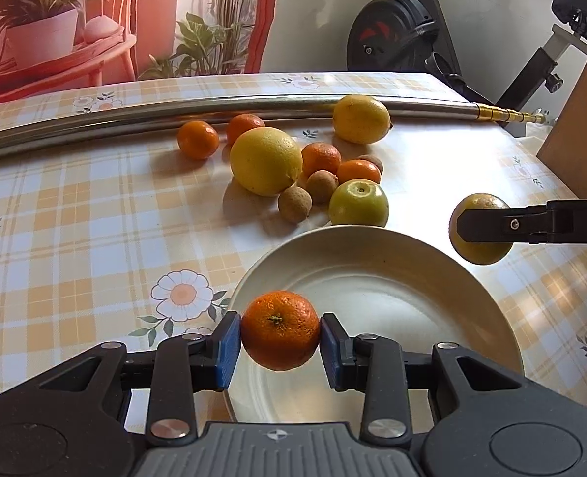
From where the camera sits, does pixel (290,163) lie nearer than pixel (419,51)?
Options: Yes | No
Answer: Yes
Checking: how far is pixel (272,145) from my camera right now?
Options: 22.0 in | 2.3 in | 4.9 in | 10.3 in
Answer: 10.3 in
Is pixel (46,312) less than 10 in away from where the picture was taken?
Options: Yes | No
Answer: Yes
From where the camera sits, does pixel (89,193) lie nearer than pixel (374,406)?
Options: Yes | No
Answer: No
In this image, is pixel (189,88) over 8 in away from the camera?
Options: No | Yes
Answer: Yes
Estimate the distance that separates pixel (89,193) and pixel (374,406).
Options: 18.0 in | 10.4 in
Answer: 10.4 in
